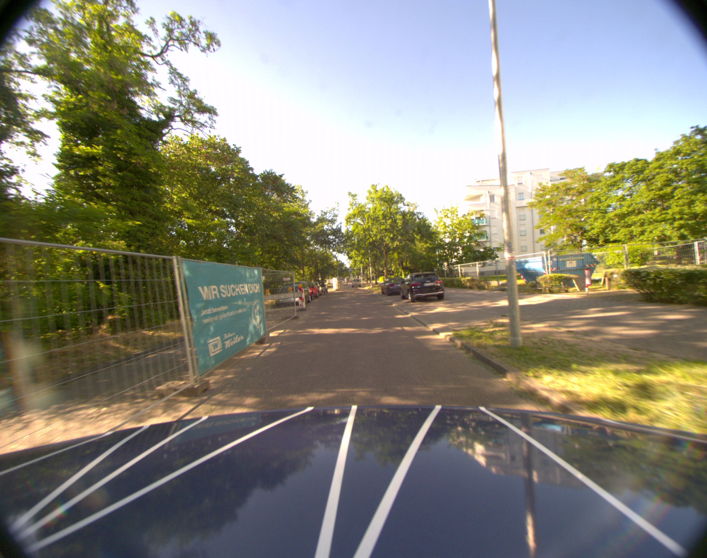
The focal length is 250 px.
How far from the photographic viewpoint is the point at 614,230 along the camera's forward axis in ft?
74.7

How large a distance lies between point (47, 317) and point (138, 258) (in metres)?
3.68

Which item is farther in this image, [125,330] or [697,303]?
[125,330]

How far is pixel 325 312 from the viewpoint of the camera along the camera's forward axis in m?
12.7

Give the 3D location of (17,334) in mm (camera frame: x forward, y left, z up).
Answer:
(4777, 6483, -1012)

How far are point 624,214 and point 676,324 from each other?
23.2 metres

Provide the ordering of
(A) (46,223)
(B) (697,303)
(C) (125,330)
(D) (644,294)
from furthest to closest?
(C) (125,330), (D) (644,294), (B) (697,303), (A) (46,223)

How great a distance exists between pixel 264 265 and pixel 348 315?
15.2 m

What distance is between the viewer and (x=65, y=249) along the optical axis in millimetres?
5734

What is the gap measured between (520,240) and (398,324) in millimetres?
45261

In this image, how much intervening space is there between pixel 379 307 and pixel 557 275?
959 cm

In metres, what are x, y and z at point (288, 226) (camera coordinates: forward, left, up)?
(21.07, 5.64, 4.72)

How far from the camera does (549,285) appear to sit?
36.6ft

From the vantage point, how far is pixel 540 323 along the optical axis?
6.88m

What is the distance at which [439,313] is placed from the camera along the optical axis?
33.0 feet

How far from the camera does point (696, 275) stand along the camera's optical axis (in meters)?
6.47

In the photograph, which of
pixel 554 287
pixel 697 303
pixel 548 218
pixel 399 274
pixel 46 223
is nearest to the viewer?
pixel 46 223

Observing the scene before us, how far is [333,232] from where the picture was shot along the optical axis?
32424 mm

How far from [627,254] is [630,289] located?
242 inches

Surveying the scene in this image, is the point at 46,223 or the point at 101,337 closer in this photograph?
the point at 46,223

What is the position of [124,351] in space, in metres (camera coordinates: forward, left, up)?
(6.47, 6.01, -1.81)

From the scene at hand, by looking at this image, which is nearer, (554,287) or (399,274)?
(554,287)

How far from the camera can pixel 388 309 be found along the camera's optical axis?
1283cm
